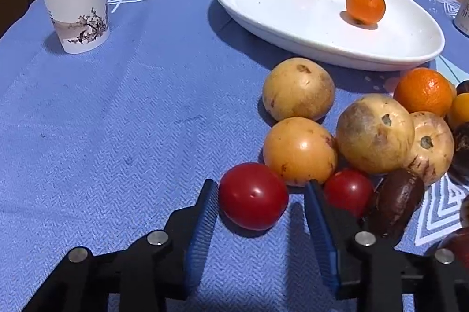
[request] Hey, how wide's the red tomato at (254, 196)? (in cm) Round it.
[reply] 3
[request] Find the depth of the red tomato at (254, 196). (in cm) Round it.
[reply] 11
